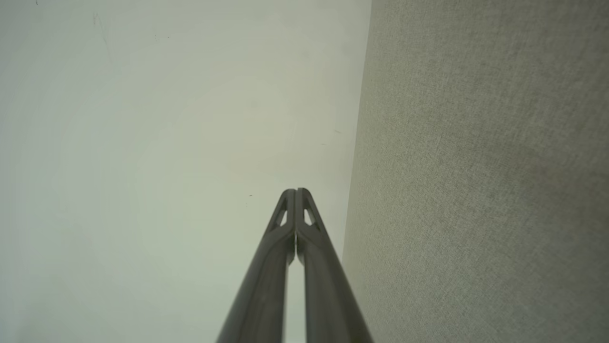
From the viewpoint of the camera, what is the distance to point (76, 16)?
1.056ft
